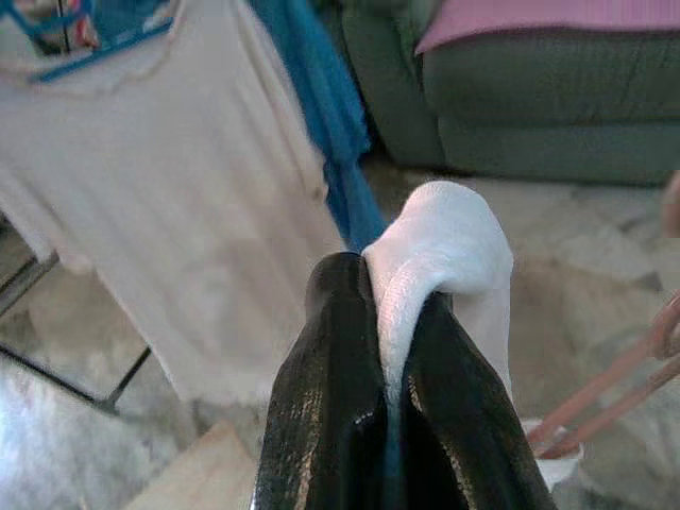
Point (222, 309) has a depth from the camera of 74.6 cm.
Point (308, 373) is at a depth of 6.0 cm.
The picture puts point (249, 41) at a depth of 53.7 cm.
In the real scene, point (393, 316) and point (249, 41) are separated by 56.1 cm, point to point.
Between point (393, 316) and point (511, 32), the one lying at greater depth is point (511, 32).
When point (313, 18) and point (344, 347) are compared by camera distance, the farther is point (313, 18).
